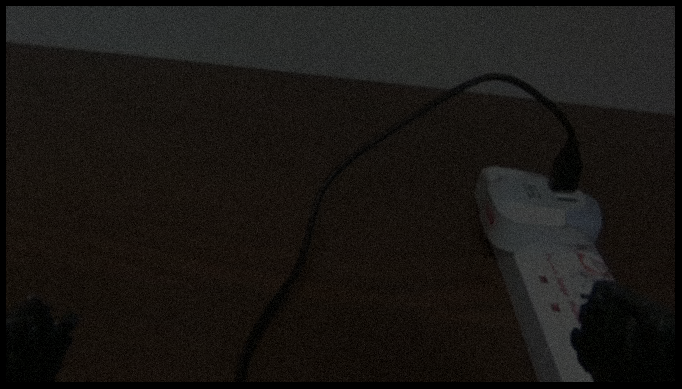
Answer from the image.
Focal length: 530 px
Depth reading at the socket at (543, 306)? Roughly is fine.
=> 311 mm
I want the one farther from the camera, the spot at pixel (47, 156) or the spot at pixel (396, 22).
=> the spot at pixel (396, 22)
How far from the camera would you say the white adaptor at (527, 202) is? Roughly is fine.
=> 340 mm
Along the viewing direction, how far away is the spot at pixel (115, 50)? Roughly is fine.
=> 602 mm
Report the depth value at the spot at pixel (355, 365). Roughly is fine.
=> 295 mm
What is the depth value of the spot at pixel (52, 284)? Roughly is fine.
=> 312 mm
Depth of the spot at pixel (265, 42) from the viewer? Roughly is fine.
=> 593 mm
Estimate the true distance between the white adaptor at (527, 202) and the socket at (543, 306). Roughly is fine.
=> 66 mm
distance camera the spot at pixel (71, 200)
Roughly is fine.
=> 378 mm
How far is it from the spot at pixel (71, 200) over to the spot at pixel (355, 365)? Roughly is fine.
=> 240 mm
